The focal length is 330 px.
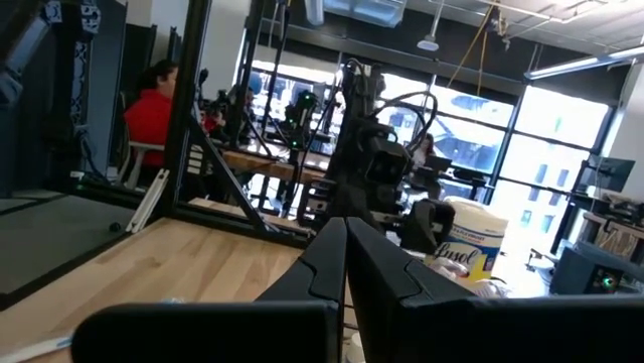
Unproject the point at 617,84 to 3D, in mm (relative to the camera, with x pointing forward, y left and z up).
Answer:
(3744, -3452, 1084)

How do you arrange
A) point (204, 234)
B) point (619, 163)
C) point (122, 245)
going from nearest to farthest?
point (122, 245) → point (204, 234) → point (619, 163)

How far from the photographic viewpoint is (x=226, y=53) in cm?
349.8

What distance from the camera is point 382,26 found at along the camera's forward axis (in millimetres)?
3733

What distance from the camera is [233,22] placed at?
11.322 feet

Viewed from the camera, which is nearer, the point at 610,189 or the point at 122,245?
the point at 122,245

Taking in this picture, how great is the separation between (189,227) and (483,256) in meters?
0.564

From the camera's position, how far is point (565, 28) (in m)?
3.433

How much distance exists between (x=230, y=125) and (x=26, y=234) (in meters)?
1.498

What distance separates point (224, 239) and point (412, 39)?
372.9cm

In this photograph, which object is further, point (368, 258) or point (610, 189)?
point (610, 189)

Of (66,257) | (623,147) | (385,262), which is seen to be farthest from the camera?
(623,147)

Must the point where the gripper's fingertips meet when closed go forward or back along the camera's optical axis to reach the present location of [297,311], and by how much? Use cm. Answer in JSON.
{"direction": "back", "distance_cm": 7.4}

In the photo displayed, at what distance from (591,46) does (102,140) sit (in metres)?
5.361

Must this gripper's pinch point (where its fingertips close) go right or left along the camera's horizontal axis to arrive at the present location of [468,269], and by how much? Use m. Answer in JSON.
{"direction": "right", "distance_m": 0.217}

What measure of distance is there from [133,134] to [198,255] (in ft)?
5.984

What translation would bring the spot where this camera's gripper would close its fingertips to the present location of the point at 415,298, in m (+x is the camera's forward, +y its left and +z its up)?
(-0.051, -0.006, -0.003)

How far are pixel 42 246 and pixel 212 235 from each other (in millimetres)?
275

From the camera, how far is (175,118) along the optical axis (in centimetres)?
67.9

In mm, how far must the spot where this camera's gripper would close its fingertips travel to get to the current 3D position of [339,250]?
31

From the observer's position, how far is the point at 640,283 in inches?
99.55

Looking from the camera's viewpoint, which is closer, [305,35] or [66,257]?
[66,257]

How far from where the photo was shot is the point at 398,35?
12.281 ft

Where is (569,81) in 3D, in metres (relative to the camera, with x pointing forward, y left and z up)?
(3.781, -2.922, 1.131)

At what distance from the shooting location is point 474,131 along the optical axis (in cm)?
393.8

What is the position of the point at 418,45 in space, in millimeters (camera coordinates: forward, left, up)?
(3728, -1126, 1512)

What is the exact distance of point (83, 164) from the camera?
73.0 cm
